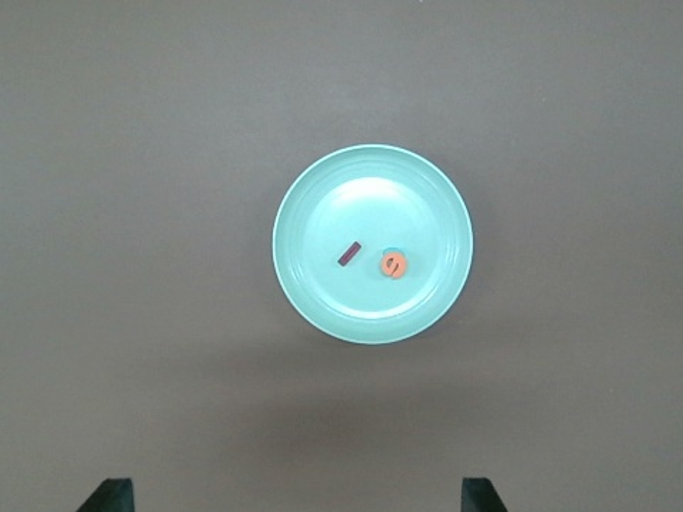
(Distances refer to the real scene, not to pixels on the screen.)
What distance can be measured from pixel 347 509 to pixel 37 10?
0.609 meters

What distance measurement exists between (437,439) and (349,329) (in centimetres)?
15.6

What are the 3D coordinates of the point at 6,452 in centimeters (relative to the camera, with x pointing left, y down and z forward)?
(37.0, 21.7, 59.2)

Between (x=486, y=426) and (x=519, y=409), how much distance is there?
39 mm

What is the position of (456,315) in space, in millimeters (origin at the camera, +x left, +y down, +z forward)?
(-120, 62, 576)

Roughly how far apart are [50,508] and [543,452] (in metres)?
0.544

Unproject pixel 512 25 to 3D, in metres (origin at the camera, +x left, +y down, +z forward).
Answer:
(-0.168, -0.227, 0.555)

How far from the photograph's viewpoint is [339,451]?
0.585 m

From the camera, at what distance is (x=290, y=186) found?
570 millimetres

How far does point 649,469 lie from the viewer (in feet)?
1.911

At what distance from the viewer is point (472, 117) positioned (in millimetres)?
563

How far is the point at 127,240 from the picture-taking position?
574 millimetres

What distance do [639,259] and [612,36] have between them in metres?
0.224

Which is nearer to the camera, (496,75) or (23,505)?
(496,75)

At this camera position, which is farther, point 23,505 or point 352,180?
point 23,505

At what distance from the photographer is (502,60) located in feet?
1.830

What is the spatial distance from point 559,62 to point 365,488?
483 mm

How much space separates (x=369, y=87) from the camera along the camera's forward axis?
0.561 m

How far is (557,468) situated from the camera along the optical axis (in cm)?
58.3

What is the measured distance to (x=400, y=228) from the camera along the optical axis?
56.3cm
